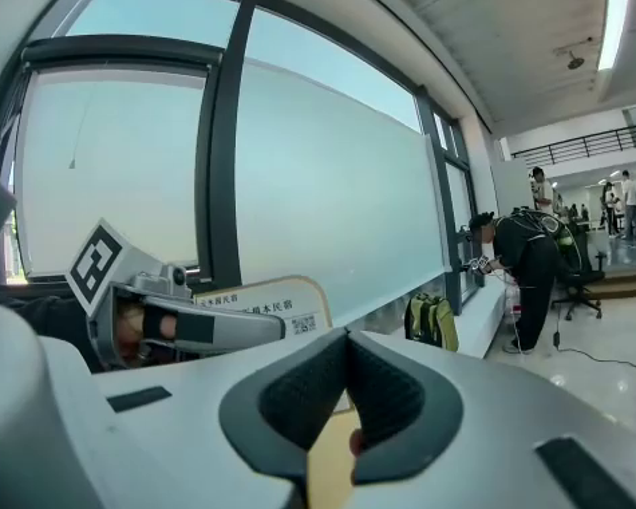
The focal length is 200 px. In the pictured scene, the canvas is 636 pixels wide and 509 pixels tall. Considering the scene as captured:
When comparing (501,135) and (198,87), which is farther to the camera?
(501,135)

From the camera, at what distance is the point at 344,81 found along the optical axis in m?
0.996

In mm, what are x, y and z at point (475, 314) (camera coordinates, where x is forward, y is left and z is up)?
(1352, -1287, -535)

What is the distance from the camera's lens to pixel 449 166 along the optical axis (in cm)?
162.3

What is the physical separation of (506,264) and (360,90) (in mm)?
1686

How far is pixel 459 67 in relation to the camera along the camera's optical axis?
1.159 meters

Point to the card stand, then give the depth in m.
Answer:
[261, 302], 0.157 m

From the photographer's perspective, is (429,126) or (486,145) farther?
(486,145)

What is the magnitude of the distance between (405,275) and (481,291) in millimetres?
1374

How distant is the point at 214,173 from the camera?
0.542 meters

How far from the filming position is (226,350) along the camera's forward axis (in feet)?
0.419

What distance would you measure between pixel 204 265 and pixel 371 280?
766mm

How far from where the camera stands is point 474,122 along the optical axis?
1.673m

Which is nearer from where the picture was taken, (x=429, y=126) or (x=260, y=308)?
(x=260, y=308)

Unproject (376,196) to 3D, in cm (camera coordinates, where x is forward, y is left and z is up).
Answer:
(106.7, -32.8, 32.8)

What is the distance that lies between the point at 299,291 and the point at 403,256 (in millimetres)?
1163

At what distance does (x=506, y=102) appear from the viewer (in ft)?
5.055

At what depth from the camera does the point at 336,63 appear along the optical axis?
3.155 feet
